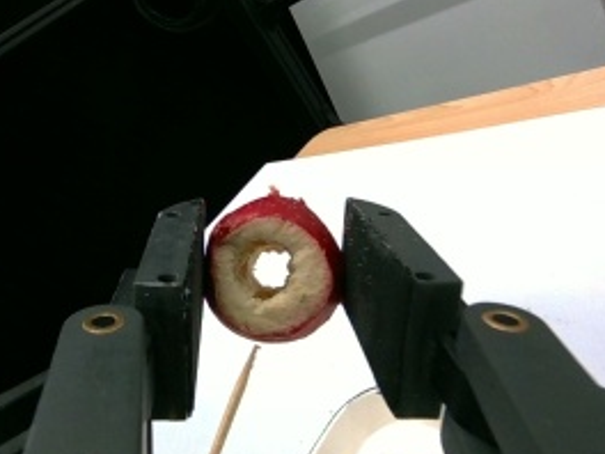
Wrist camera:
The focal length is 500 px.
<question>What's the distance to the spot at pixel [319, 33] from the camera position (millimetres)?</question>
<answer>About 1730 millimetres.</answer>
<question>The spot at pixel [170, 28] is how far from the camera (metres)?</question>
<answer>About 1.379 metres.</answer>
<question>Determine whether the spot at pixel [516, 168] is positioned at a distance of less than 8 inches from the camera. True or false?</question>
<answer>False.</answer>
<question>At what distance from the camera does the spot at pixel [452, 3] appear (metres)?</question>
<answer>About 1.462 metres.</answer>
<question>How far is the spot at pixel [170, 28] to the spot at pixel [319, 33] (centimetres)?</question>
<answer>About 56.8 centimetres.</answer>
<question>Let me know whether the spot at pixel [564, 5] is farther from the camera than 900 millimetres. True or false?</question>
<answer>True.</answer>
